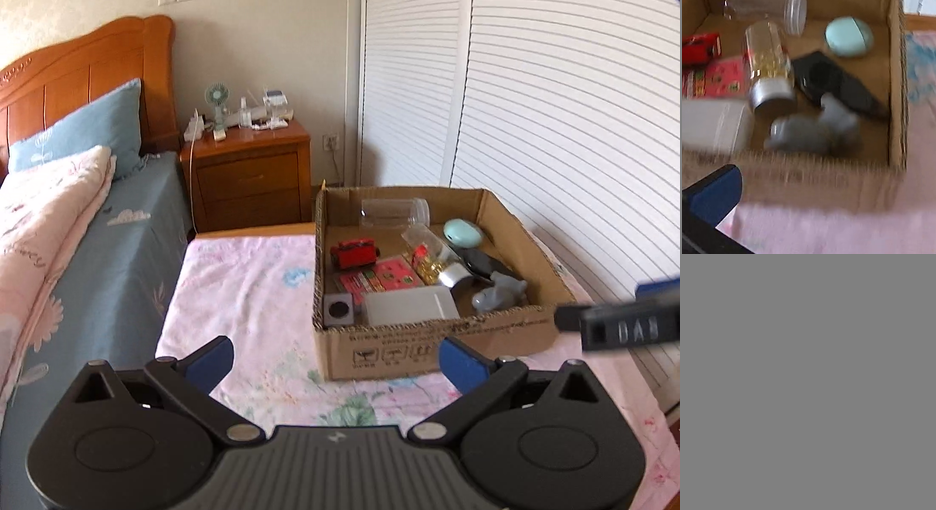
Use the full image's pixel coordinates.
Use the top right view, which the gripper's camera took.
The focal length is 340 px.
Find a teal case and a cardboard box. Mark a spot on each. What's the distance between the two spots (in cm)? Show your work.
Teal case: at (848, 37), depth: about 35.9 cm
Cardboard box: at (898, 75), depth: about 27.7 cm
Difference across the image: about 6.3 cm
Depth difference = 35.9 - 27.7 = 8.2 cm
Straight-line distance = sqrt(difference across the image^2 + depth difference^2) = sqrt(6.3^2 + 8.2^2) = 10.3 cm
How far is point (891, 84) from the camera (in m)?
0.337
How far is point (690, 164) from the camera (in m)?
0.219
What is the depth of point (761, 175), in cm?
21.9
